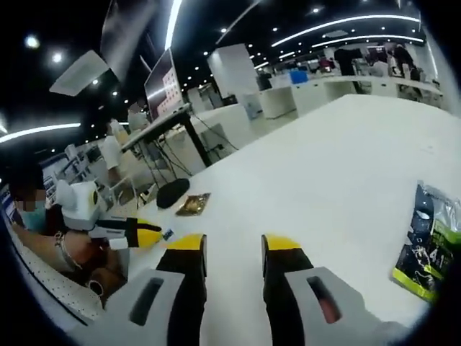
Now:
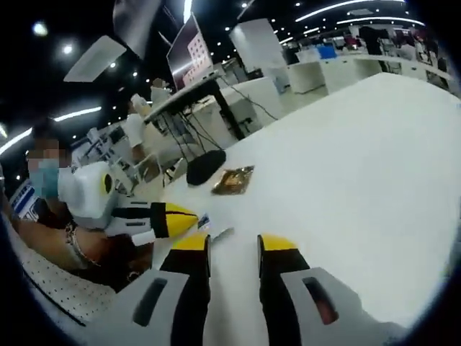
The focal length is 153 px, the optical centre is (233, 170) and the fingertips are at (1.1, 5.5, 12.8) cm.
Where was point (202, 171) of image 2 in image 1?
[169, 196]
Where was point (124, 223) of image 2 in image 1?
[105, 230]
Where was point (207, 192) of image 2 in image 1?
[172, 214]
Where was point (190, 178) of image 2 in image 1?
[159, 202]
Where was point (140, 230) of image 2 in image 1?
[117, 236]
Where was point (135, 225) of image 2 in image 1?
[113, 232]
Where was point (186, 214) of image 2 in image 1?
[154, 229]
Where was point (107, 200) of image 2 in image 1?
[94, 209]
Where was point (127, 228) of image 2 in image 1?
[107, 234]
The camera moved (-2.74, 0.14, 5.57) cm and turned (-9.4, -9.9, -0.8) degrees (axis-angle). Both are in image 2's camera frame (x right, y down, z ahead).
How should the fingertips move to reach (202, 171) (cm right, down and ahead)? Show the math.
Match in image 1: (169, 196)
Lens distortion: small
Corrected for the turn = (169, 196) rotated by (9.4, 9.9, 0.8) degrees = (199, 169)
Shift in x = 199 - 202 = -3 px, too small to triangulate
Depth ≈ 29.4 cm
Right of the camera ≈ -6.0 cm
Down from the camera ≈ 0.4 cm
Offset = (right, down, depth) - fingertips = (-6.0, 0.4, 29.4) - (1.1, 5.5, 12.8) = (-7.1, -5.1, 16.6) cm
Is that point where the fingertips would close? no
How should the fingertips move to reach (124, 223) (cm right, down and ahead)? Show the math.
Match in image 1: (105, 230)
Lens distortion: too large to triangulate
Depth ≈ 14.8 cm
Right of the camera ≈ -13.6 cm
Down from the camera ≈ 6.7 cm
Offset = (right, down, depth) - fingertips = (-13.6, 6.7, 14.8) - (1.1, 5.5, 12.8) = (-14.7, 1.2, 2.0) cm
Is that point where the fingertips would close? no
